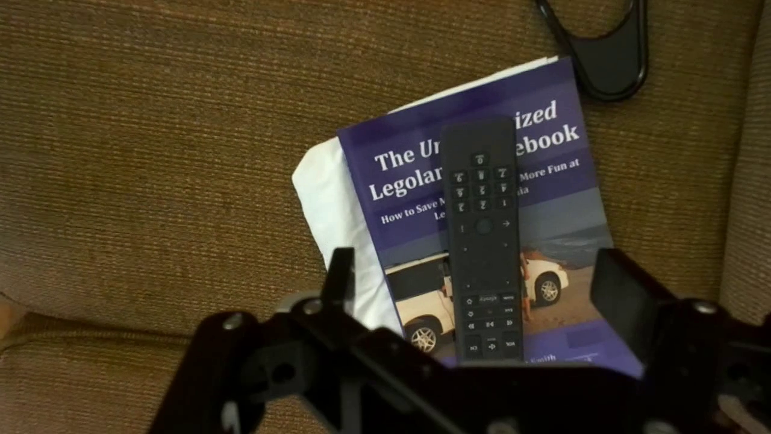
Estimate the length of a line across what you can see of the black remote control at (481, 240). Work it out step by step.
Actual span ≈ 4.4 cm
Edge pixels: (449, 242), (519, 239)
Span in the image = √((519 − 449)² + (242 − 239)²) = 70 px
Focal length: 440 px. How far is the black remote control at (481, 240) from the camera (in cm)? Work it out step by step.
Depth = focal length × actual span / span in the image = 440 × 4.4 / 70 = 27.7 cm
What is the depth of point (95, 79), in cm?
30.8
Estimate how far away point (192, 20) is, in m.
0.296
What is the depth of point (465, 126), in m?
0.264
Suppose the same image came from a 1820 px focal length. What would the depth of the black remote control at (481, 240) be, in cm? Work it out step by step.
Depth = focal length × actual span / span in the image = 1820 × 4.4 / 70 = 114.4 cm
